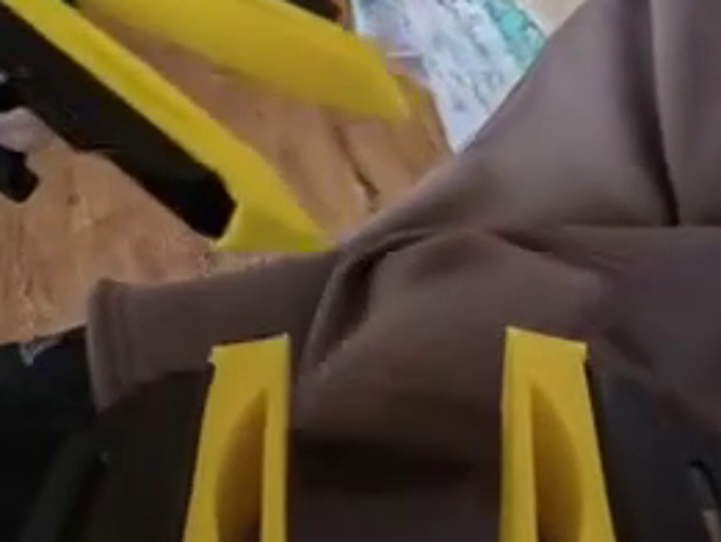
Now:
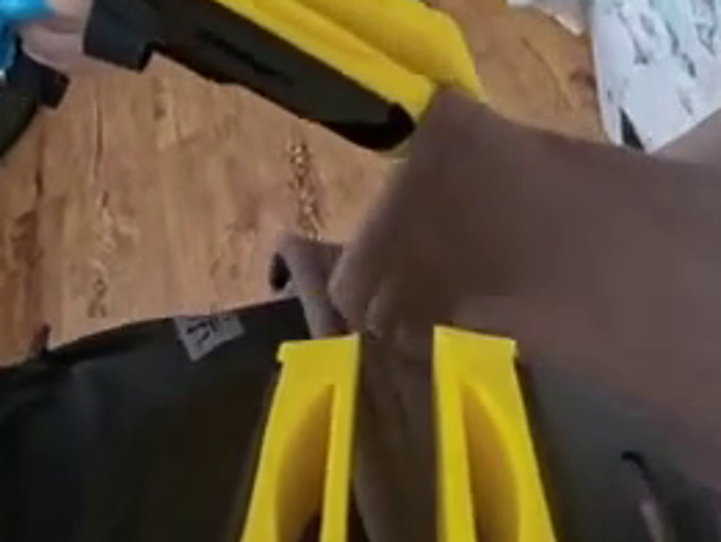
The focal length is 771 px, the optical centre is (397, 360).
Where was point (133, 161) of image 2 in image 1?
[51, 248]
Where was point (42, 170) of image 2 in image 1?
out of view
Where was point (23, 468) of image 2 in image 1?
out of view
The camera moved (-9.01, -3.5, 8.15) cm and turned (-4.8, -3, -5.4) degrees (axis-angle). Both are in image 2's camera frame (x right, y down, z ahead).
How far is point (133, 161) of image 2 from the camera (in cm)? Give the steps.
Match in image 1: (51, 248)
Lens distortion: too large to triangulate
Estimated depth: about 134.6 cm
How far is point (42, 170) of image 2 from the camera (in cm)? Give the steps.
Match in image 1: out of view, so can't triangulate
Estimated depth: about 143.1 cm
